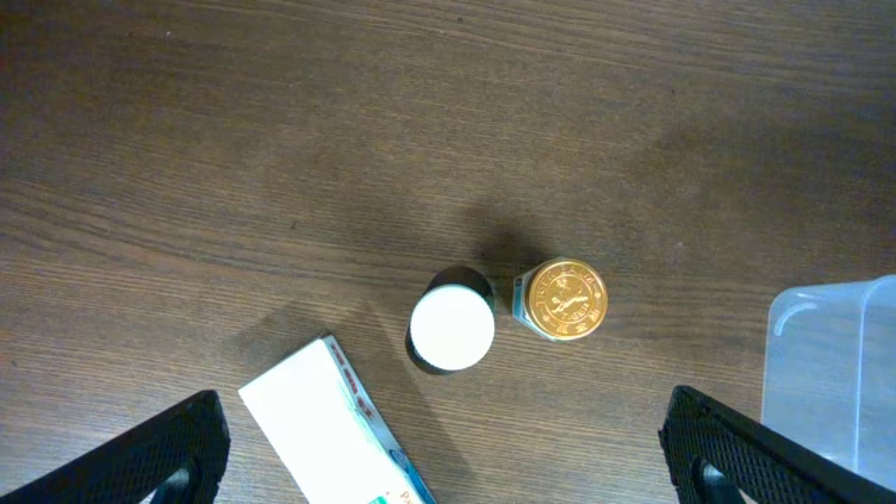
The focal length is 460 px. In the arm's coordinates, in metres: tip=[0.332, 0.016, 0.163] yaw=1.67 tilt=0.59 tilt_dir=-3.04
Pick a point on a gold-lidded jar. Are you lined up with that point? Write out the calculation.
Gold-lidded jar: pixel (562, 298)
Spot straight below the gripper: (446, 372)
Error right in the picture ≈ 0.055 m
Error up in the picture ≈ 0.029 m
Picture right, in the arm's axes = (cos(yaw), sin(yaw)) = (cos(1.67), sin(1.67)) = (-0.099, 0.995)
Picture up, in the arm's axes = (-sin(yaw), cos(yaw)) = (-0.995, -0.099)
Move = error right × picture right + error up × picture up = 0.055 × (-0.099, 0.995) + 0.029 × (-0.995, -0.099) = (-0.034, 0.052) m
Target = tip + move = (0.332, 0.016) + (-0.034, 0.052) = (0.298, 0.068) m
Distance to move = √((-0.034)² + 0.052²) = 0.062 m
Lined up (within 0.02 m)? 0.062 ≥ 0.02, so no
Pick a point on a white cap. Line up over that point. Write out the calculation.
White cap: pixel (452, 317)
Spot straight below the gripper: (446, 372)
Error right in the picture ≈ 0.002 m
Error up in the picture ≈ 0.020 m
Picture right, in the arm's axes = (cos(yaw), sin(yaw)) = (cos(1.67), sin(1.67)) = (-0.099, 0.995)
Picture up, in the arm's axes = (-sin(yaw), cos(yaw)) = (-0.995, -0.099)
Move = error right × picture right + error up × picture up = 0.002 × (-0.099, 0.995) + 0.020 × (-0.995, -0.099) = (-0.020, 0.000) m
Target = tip + move = (0.332, 0.016) + (-0.020, 0.000) = (0.312, 0.016) m
Distance to move = √((-0.020)² + 0.000²) = 0.02000 m
Lined up before moving (within 0.02 m)? 0.02000 ≥ 0.02, so no
